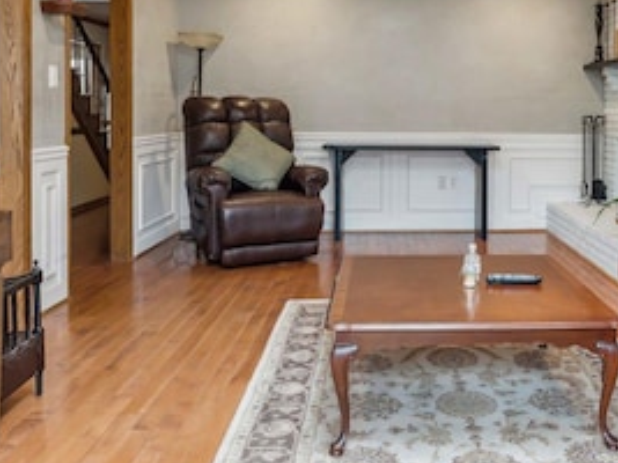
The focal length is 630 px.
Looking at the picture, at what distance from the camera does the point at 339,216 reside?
221 inches

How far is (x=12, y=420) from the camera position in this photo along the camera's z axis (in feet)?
8.71

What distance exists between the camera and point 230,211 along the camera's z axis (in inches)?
180

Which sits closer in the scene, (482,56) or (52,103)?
(52,103)

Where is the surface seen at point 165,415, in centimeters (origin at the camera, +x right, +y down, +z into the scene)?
(-50, 65, 260)

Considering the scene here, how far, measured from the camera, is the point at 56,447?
8.00 feet

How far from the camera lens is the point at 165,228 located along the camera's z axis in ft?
18.9

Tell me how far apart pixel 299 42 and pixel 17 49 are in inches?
109

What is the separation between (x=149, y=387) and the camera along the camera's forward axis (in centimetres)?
285

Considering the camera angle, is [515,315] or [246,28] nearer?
[515,315]

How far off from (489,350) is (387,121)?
322 cm

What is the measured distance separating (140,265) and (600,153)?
13.5ft

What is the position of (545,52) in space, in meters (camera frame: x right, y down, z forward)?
(2.23, -1.69, 5.50)

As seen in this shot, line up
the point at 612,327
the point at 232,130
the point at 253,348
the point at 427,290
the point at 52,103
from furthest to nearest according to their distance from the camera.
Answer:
the point at 232,130 → the point at 52,103 → the point at 253,348 → the point at 427,290 → the point at 612,327

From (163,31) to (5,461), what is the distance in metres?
3.93

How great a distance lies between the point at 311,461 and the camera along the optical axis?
2.20 meters

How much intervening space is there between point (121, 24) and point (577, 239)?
386 centimetres

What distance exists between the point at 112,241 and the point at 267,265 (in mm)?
1234

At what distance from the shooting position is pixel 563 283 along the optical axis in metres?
2.55

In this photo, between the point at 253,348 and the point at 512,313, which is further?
the point at 253,348

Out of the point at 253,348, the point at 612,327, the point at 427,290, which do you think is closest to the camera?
the point at 612,327

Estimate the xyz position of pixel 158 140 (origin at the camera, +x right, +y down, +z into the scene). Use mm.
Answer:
(-1201, -796, 5461)

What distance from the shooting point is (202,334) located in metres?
3.43
